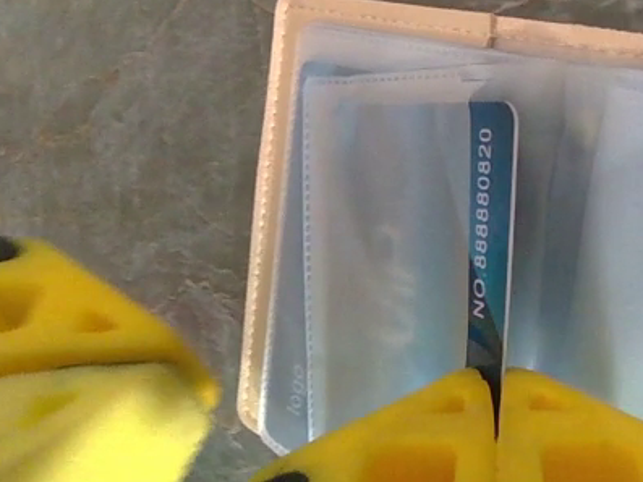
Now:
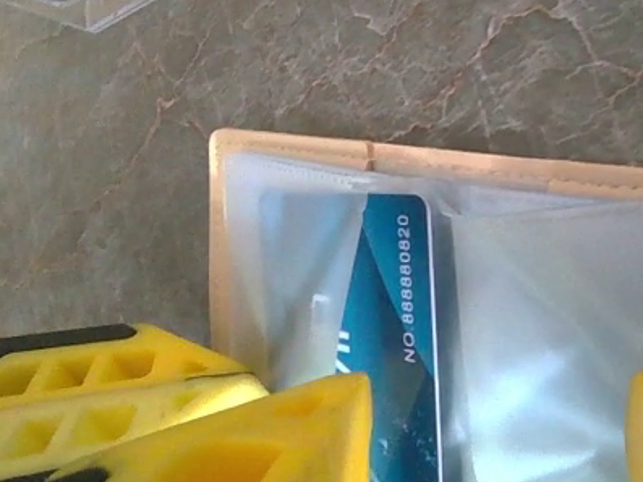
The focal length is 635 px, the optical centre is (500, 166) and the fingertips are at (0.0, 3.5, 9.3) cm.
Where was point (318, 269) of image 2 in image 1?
[395, 166]
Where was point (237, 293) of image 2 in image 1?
[289, 187]
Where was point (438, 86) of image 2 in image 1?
out of view
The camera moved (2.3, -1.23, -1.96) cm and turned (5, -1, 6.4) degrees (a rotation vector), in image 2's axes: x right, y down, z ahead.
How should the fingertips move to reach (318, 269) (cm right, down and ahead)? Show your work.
Same point in image 1: (395, 166)
Lens distortion: small
With the camera's turn undone = (395, 166) rotated by (-5, 1, -6.4) degrees = (410, 233)
Parallax in x = 410 - 318 = 92 px
Pixels from centre = 410 - 500 = -90 px
Depth = (focal length * move right - pixels from centre * move ahead) / parallax = (635 * 2.3 - (-90) * (-1.96)) / 92 = (1460.5 - 176.4) / 92 = 1284.1 / 92 = 14.0 cm
Right of the camera = (x - centre x) * depth / focal length = (318 - 500) * 14.0 / 635 = -4.0 cm
Down from the camera = (y - centre y) * depth / focal length = (269 - 166) * 14.0 / 635 = 2.3 cm
From the fingertips = (right, down, depth) - fingertips = (-4.0, 2.3, 14.0) - (0.0, 3.5, 9.3) = (-4.0, -1.2, 4.7) cm
If I closed now, would that point be between the fingertips? no
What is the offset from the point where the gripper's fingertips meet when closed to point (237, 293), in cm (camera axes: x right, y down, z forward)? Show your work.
Same point in image 1: (289, 187)
Lens distortion: small
With the camera's turn undone = (289, 187) rotated by (-5, 1, -6.4) degrees = (306, 265)
Parallax in x = 306 - 237 = 69 px
Pixels from centre = 306 - 500 = -194 px
Depth = (focal length * move right - pixels from centre * move ahead) / parallax = (635 * 2.3 - (-194) * (-1.96)) / 69 = (1460.5 - 380.24) / 69 = 1080.26 / 69 = 15.7 cm
Right of the camera = (x - centre x) * depth / focal length = (237 - 500) * 15.7 / 635 = -6.5 cm
Down from the camera = (y - centre y) * depth / focal length = (293 - 166) * 15.7 / 635 = 3.1 cm
From the fingertips = (right, down, depth) - fingertips = (-6.5, 3.1, 15.7) - (0.0, 3.5, 9.3) = (-6.5, -0.4, 6.4) cm
If I closed now, would that point be between the fingertips? no
